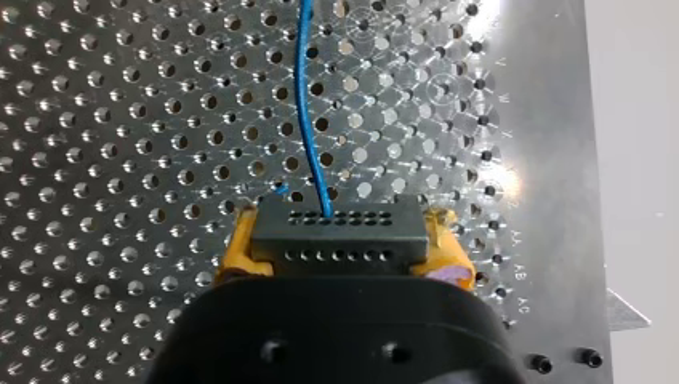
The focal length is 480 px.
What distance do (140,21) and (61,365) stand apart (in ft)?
0.674

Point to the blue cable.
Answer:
(308, 120)

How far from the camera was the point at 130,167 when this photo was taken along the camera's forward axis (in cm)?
27.4

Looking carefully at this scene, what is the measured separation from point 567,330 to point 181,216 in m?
0.235

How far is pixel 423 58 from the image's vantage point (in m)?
0.267

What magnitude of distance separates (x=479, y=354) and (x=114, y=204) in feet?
0.825

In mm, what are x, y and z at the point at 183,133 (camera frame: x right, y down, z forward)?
(-87, -36, 271)

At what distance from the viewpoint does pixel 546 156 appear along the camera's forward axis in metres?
0.273

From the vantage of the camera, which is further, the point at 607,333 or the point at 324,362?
the point at 607,333

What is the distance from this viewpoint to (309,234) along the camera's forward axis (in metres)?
0.115

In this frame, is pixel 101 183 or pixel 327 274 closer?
pixel 327 274

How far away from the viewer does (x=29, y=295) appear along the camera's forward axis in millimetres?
281

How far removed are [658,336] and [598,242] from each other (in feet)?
0.275

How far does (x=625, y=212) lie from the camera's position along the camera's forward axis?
0.946 ft

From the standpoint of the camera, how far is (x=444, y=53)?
0.875 ft

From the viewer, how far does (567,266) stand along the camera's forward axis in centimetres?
28.0

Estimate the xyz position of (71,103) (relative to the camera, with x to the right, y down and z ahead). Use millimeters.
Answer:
(-149, -53, 269)

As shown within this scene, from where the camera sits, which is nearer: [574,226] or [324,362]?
[324,362]

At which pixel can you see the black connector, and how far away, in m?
[337,229], 0.117 m
